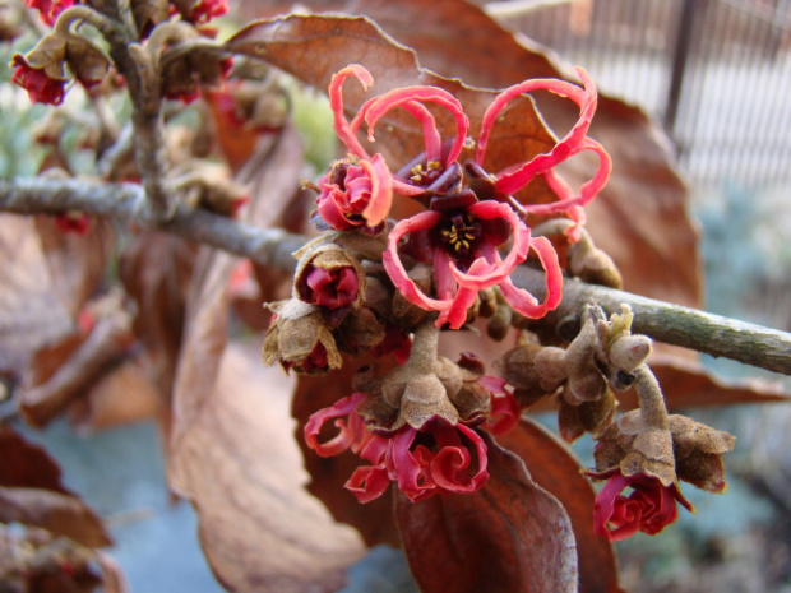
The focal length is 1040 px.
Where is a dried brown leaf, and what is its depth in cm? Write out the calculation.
Pixel: (245, 459)
Edges: (202, 253), (288, 589)
Size in the image = √((288 − 202)² + (589 − 253)²) = 347 px
Physical size ≈ 4.7 cm
Depth = focal length × physical size ÷ size in the image = 1040 × 4.7 ÷ 347 = 14.1 cm
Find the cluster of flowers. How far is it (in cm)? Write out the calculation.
Pixel: (452, 295)
Edges: (329, 88), (647, 532)
Size in the image = √((647 − 329)² + (532 − 88)²) = 546 px
Physical size ≈ 4.8 cm
Depth = focal length × physical size ÷ size in the image = 1040 × 4.8 ÷ 546 = 9.1 cm
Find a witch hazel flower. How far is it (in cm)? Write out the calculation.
Pixel: (475, 204)
Edges: (447, 92), (465, 322)
Size in the image = √((465 − 447)² + (322 − 92)²) = 231 px
Physical size ≈ 2.1 cm
Depth = focal length × physical size ÷ size in the image = 1040 × 2.1 ÷ 231 = 9.5 cm
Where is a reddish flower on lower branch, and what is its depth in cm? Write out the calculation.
Pixel: (403, 454)
Edges: (305, 432), (487, 472)
Size in the image = √((487 − 305)² + (472 − 432)²) = 186 px
Physical size ≈ 1.6 cm
Depth = focal length × physical size ÷ size in the image = 1040 × 1.6 ÷ 186 = 8.9 cm
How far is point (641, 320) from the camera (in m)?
0.096
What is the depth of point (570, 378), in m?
0.094
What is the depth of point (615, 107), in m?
0.156
